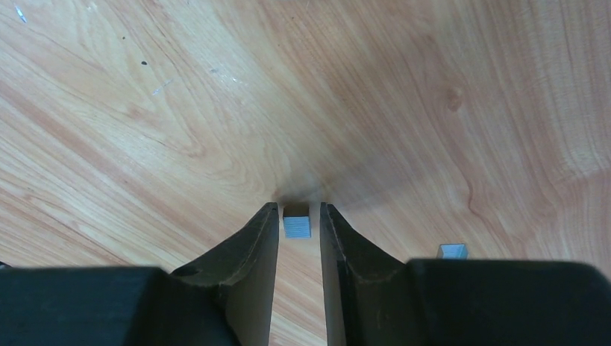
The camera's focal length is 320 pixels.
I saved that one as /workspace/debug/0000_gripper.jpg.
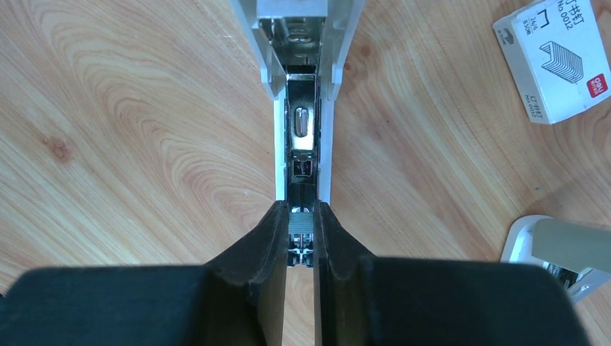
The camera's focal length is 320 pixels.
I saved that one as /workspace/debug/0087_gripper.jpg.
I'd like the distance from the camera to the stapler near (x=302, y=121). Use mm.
134mm.
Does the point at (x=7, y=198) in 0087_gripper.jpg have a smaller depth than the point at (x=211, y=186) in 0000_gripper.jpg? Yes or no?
No.
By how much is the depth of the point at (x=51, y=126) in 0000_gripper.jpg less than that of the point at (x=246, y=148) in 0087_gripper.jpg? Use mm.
48mm.
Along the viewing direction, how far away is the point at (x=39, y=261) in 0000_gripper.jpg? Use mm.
192mm.
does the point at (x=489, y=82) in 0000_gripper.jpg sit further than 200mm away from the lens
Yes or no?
No.
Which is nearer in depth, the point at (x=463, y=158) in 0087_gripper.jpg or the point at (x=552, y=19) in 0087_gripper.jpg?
The point at (x=552, y=19) in 0087_gripper.jpg.
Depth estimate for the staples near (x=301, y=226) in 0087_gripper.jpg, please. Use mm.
153mm.
